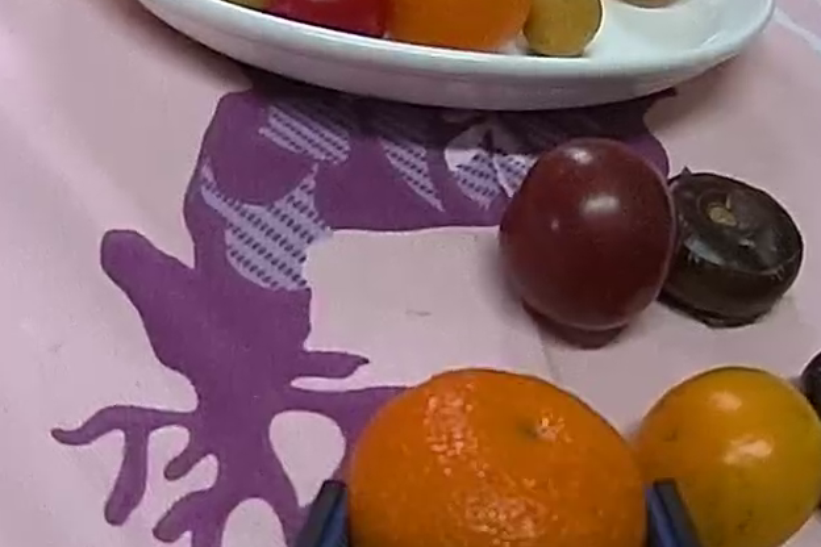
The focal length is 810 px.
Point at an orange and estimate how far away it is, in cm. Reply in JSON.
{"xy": [497, 517], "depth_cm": 10.2}
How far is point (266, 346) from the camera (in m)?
0.161
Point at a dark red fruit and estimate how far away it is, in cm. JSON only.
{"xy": [586, 226], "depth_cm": 16.3}
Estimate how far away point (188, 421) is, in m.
0.146
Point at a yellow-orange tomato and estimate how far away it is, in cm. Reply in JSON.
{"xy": [740, 441], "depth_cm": 13.5}
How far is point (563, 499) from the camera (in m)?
0.104
